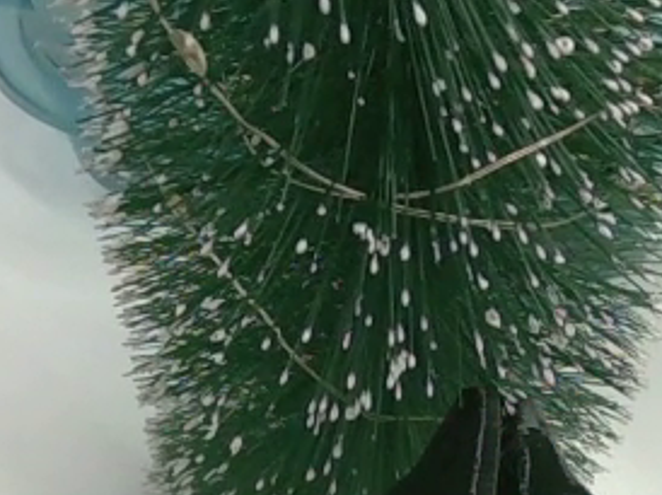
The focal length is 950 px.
**Tell me how much more distant pixel (90, 402) is than pixel (414, 305). I need it in inches. Leave out the unit.**
9.9

**Tell me how far into the scene pixel (329, 358) sits, measured from the camera. I need it in inches. Leave out the unit.**
6.8

**3 inches — is pixel (351, 317) closer than that to the camera?**
no

**Check whether the distance from the camera to pixel (602, 121) exceeds 3 inches.**
yes

**How far away from the viewer does pixel (494, 365) sit? I need it in inches. Leave out the unit.**
6.7

**how far is it pixel (90, 402) to pixel (329, 358)
I need it in inches. Leave out the unit.**
10.6

**is pixel (539, 97) closer than 2.4 inches to the camera**
no

**Now find how far pixel (602, 121) is from pixel (539, 97). I need it in inches. Leave out the unit.**
0.5

